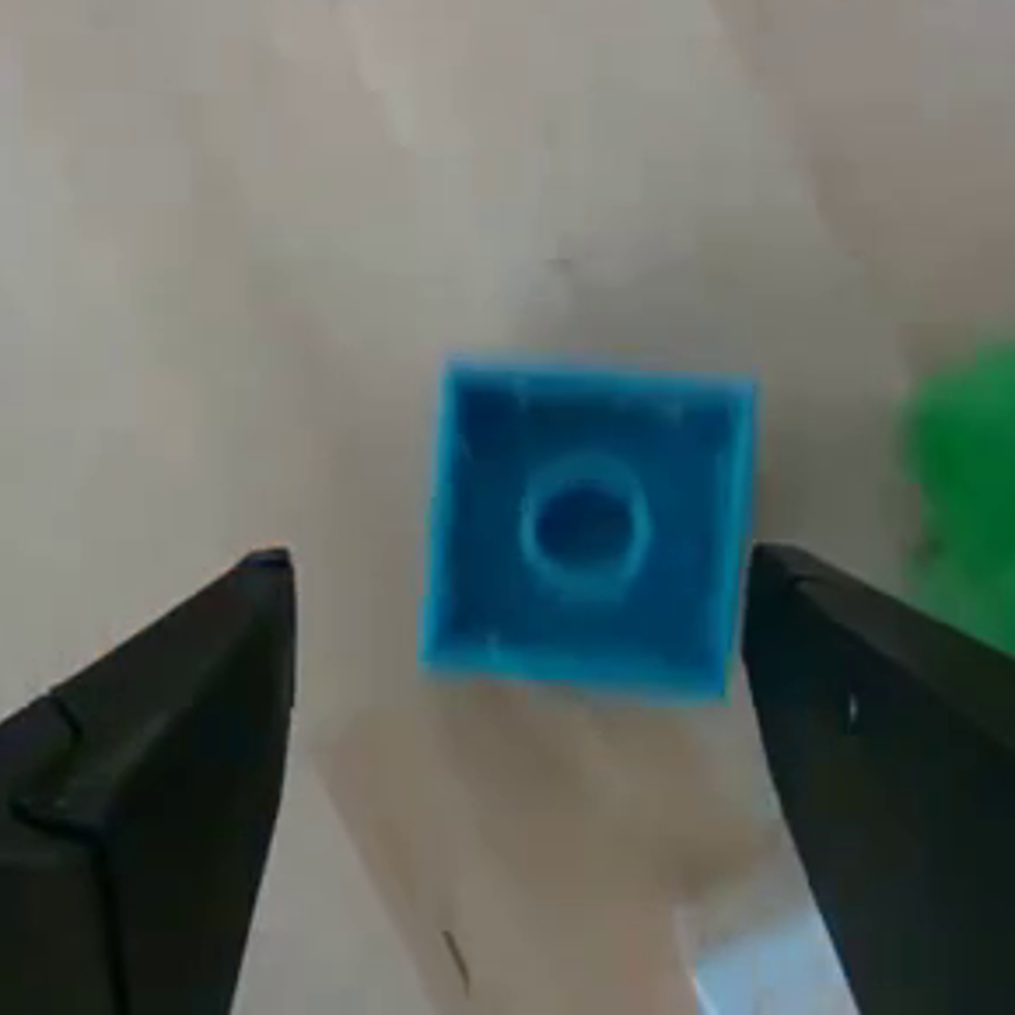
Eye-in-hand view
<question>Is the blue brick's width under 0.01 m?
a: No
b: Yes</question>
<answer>a: No</answer>
